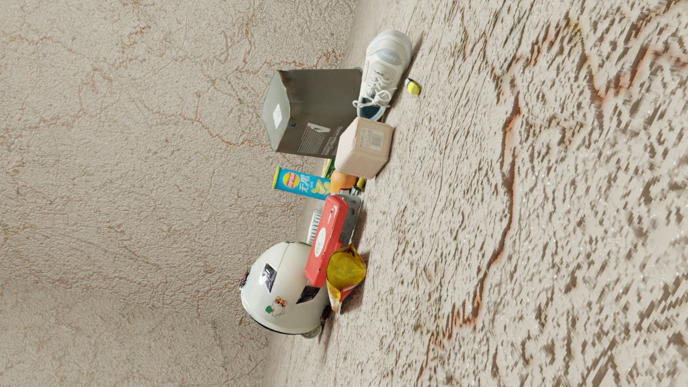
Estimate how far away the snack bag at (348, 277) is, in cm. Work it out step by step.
Edge pixels: (363, 259), (330, 305)
Physical size across the view ≈ 11.3 cm
Apparent size = √((363 − 330)² + (305 − 259)²) = 57 px
Focal length ≈ 490 px
Distance from the camera = focal length × physical size ÷ apparent size = 490 × 11.3 ÷ 57 = 97.1 cm
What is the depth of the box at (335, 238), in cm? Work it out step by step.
Edge pixels: (347, 194), (317, 287)
Physical size across the view ≈ 21.7 cm
Apparent size = √((347 − 317)² + (287 − 194)²) = 98 px
Distance from the camera = focal length × physical size ÷ apparent size = 490 × 21.7 ÷ 98 = 108.5 cm
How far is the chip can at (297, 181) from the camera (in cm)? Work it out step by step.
Edge pixels: (274, 176), (330, 190)
Physical size across the view ≈ 17.4 cm
Apparent size = √((330 − 274)² + (190 − 176)²) = 58 px
Distance from the camera = focal length × physical size ÷ apparent size = 490 × 17.4 ÷ 58 = 147.0 cm
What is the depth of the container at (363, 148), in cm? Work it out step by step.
Edge pixels: (370, 119), (355, 176)
Physical size across the view ≈ 11.8 cm
Apparent size = √((370 − 355)² + (176 − 119)²) = 59 px
Distance from the camera = focal length × physical size ÷ apparent size = 490 × 11.8 ÷ 59 = 98.0 cm
